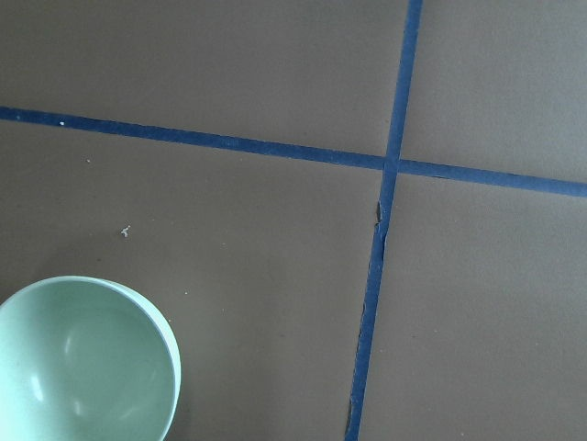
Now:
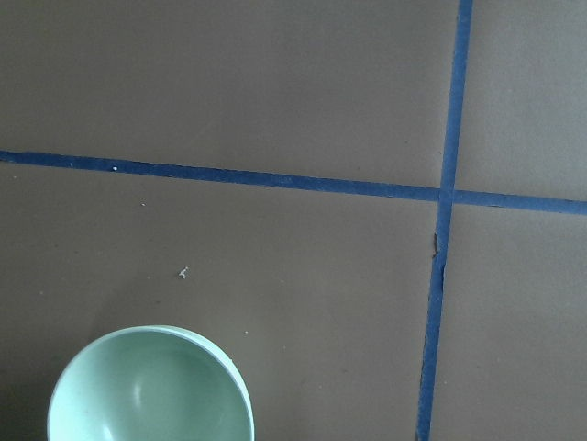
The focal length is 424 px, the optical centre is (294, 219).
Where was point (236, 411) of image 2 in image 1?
[169, 369]
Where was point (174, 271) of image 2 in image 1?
[116, 229]
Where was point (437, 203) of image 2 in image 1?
[382, 172]
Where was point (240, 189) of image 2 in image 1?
[186, 149]
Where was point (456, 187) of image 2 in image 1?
[401, 157]
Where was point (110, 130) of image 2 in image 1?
[58, 84]
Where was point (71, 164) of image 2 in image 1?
[17, 117]
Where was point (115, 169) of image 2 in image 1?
[62, 124]
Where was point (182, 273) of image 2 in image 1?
[124, 231]
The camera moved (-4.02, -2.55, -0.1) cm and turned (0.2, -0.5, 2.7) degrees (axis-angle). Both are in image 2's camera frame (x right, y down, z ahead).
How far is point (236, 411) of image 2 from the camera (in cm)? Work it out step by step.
In image 1: (169, 369)
Lens distortion: small
Corrected for the turn = (169, 369) rotated by (-0.2, 0.5, -2.7) degrees = (180, 376)
Parallax in x = 180 − 236 = -56 px
Pixels from centre = 180 − 294 = -114 px
Depth = (focal length × move right − pixels from centre × move ahead) / parallax = (424 × (-4.02) − (-114) × (-0.1)) / (-56) = (-1704.48 − 11.4) / (-56) = -1715.88 / (-56) = 30.6 cm
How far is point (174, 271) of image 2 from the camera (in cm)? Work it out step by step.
In image 1: (116, 229)
Lens distortion: small
Corrected for the turn = (116, 229) rotated by (-0.2, 0.5, -2.7) degrees = (121, 239)
Parallax in x = 121 − 174 = -53 px
Pixels from centre = 121 − 294 = -173 px
Depth = (focal length × move right − pixels from centre × move ahead) / parallax = (424 × (-4.02) − (-173) × (-0.1)) / (-53) = (-1704.48 − 17.3) / (-53) = -1721.78 / (-53) = 32.5 cm
